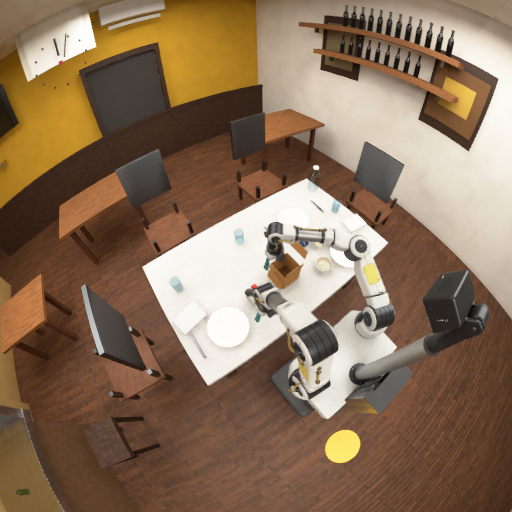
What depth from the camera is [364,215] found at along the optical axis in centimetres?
227.1

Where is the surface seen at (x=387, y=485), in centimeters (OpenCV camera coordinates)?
(118.6, 207.1, 112.3)

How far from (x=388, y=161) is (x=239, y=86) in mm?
3691

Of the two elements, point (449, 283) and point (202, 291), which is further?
point (202, 291)

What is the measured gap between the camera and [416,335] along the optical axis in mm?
1961

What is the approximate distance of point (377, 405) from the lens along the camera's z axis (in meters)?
0.57

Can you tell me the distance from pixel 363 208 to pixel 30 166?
4.93 meters

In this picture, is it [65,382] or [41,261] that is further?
[41,261]

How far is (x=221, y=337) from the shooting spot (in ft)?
4.37

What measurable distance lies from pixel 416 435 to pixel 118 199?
387.6cm

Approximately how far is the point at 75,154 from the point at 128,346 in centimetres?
343.7

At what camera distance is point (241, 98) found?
3.94m

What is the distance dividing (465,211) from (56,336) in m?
5.35

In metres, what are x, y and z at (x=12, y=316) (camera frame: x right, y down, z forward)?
(-2.542, 0.632, 1.425)

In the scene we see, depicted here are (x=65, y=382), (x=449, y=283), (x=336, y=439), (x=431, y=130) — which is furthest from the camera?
(x=431, y=130)

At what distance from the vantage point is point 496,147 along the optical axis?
1.36m

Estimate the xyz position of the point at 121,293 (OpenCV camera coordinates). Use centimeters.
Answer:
(-153.1, 42.7, 233.9)

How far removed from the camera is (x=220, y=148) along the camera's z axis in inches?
156.68

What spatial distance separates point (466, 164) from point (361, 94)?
1706mm

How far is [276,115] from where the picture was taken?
3.24 m

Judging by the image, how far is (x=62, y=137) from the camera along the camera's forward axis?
8.138 feet

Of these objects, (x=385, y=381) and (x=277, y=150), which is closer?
(x=385, y=381)

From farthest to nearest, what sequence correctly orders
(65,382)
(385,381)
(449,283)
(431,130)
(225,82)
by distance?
(225,82), (431,130), (65,382), (385,381), (449,283)
